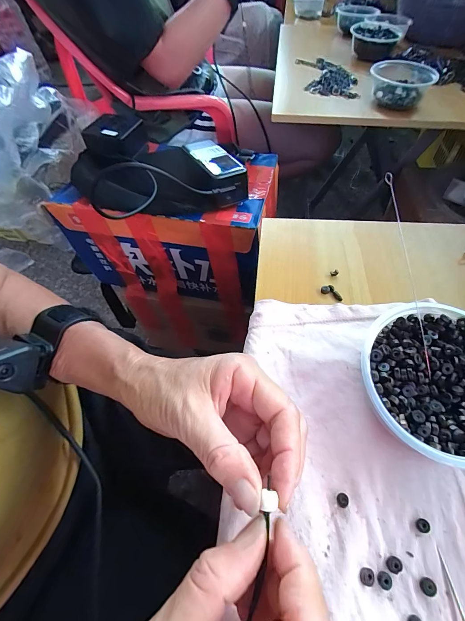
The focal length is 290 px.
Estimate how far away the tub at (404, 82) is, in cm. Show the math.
Edges: (371, 77), (439, 77)
Physical size ≈ 12.6 cm
Apparent size = 439 − 371 = 68 px
Distance from the camera = focal length × physical size ÷ apparent size = 290 × 12.6 ÷ 68 = 53.7 cm
